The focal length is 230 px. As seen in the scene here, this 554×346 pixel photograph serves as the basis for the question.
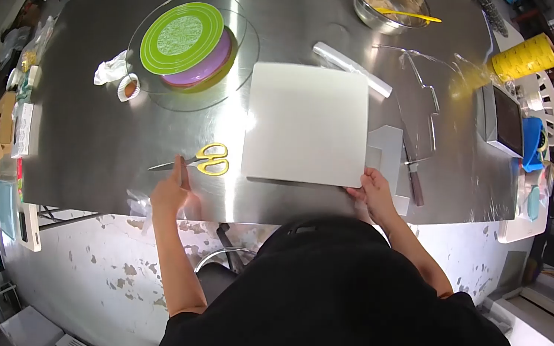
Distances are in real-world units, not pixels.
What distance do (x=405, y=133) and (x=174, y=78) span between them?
59.5 centimetres

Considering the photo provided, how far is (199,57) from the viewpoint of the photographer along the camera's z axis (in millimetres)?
404

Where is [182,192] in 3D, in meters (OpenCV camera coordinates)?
(-0.181, 0.033, 0.407)

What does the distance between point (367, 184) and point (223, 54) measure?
437mm

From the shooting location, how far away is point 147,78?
0.51 metres

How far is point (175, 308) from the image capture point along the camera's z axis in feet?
1.04

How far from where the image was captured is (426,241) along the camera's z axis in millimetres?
1361

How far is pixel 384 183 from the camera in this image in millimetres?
412

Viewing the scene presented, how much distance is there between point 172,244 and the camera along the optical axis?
1.145 feet

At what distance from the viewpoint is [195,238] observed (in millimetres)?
1326

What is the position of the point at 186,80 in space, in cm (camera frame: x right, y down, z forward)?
(-22.5, -23.8, 50.9)

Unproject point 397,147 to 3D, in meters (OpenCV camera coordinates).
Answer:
(0.286, -0.067, 0.489)

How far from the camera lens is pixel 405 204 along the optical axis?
1.595 ft

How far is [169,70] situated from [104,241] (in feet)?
5.54

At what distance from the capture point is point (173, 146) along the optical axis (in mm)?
493

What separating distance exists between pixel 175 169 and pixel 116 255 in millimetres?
1570

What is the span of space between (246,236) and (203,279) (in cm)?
64.9
